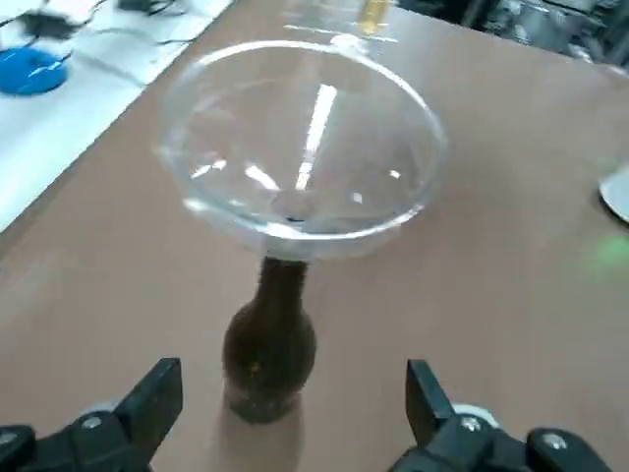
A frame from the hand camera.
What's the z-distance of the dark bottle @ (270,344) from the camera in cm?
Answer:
28.9 centimeters.
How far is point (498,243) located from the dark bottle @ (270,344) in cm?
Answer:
49.7 centimeters.
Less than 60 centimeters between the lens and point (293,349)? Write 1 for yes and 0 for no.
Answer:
1
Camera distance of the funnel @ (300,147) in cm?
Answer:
20.3 centimeters.
